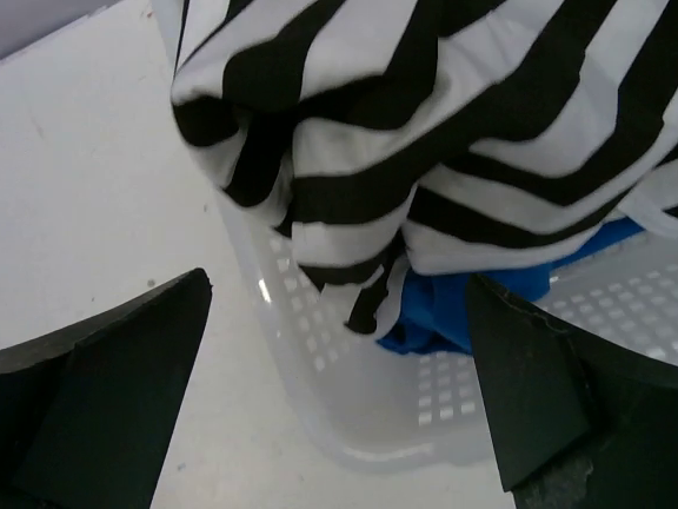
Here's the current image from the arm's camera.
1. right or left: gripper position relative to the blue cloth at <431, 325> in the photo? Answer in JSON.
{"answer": "left"}
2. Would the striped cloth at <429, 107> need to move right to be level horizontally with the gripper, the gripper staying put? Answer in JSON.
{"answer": false}
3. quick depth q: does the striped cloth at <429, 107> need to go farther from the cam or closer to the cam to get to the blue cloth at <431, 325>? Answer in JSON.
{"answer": "farther"}
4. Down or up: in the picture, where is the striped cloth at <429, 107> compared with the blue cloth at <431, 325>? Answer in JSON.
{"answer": "up"}
